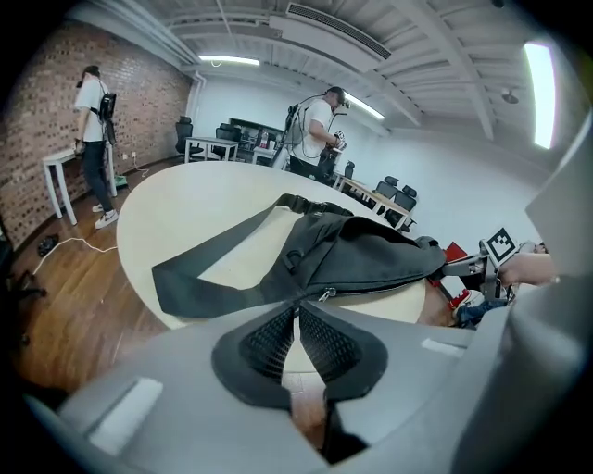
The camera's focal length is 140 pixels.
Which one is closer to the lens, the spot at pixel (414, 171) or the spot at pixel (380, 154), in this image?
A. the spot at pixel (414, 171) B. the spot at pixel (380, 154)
A

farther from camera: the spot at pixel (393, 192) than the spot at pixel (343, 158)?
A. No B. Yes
A

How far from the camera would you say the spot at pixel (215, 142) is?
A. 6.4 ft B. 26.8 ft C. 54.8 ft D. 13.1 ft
A

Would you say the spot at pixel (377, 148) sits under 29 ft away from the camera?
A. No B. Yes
B

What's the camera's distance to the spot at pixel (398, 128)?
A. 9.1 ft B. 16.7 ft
A

